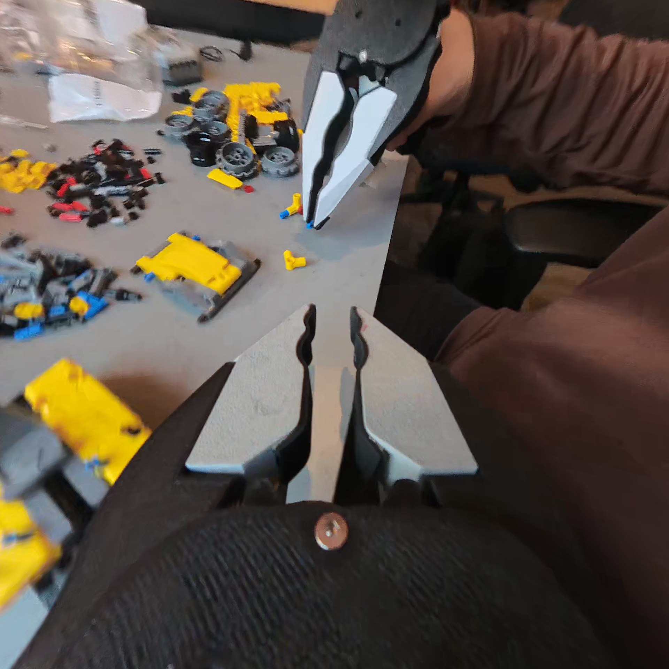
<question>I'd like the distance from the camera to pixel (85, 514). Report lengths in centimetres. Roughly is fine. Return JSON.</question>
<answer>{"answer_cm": 12}</answer>
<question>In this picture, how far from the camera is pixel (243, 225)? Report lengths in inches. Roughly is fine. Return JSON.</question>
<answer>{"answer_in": 10}</answer>
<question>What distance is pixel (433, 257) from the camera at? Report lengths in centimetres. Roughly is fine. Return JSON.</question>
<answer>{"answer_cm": 76}</answer>
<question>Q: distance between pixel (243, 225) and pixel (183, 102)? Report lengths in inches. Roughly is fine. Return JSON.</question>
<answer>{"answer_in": 10}</answer>
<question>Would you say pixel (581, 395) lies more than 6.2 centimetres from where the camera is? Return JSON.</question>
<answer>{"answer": true}</answer>
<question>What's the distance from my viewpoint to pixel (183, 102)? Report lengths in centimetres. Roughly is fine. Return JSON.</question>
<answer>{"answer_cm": 36}</answer>
